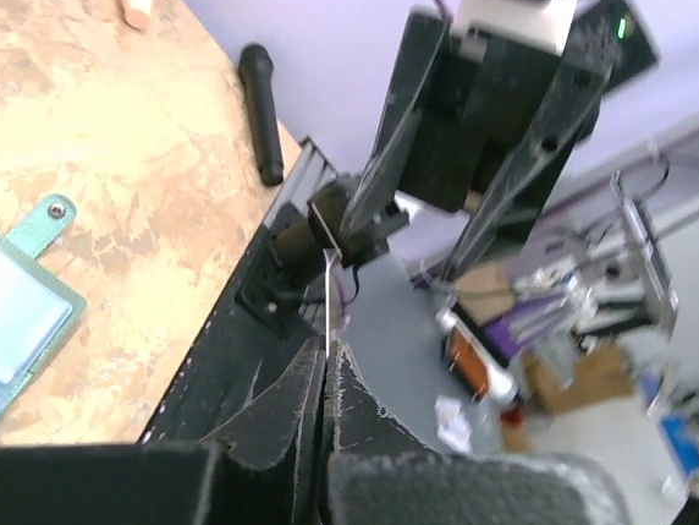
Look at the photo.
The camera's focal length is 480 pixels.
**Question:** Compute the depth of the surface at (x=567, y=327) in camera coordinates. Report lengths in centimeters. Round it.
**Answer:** It's 147 centimeters away.

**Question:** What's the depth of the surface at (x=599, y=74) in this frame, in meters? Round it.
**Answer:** 0.22 meters or so.

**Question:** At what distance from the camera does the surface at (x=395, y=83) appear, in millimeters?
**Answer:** 252 millimeters.

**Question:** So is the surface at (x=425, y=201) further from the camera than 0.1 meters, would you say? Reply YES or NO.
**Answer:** YES

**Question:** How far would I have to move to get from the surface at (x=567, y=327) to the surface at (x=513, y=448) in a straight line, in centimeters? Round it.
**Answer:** That's roughly 142 centimeters.

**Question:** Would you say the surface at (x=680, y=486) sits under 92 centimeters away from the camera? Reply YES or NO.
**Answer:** NO

